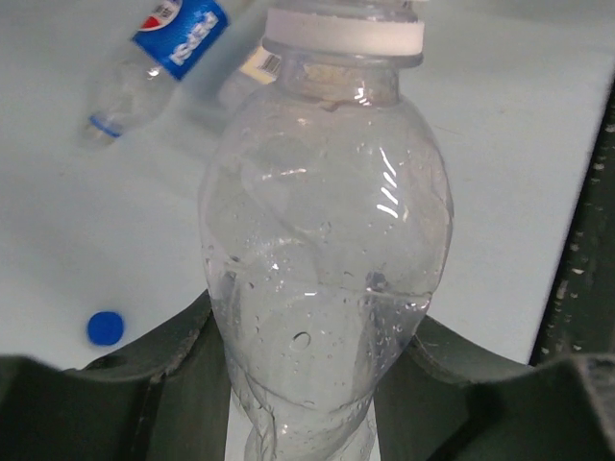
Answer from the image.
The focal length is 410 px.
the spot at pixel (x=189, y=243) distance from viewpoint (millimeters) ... 371
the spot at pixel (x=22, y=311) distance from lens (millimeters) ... 392
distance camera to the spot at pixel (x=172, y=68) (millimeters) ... 377
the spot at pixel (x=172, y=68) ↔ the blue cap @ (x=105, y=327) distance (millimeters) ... 240
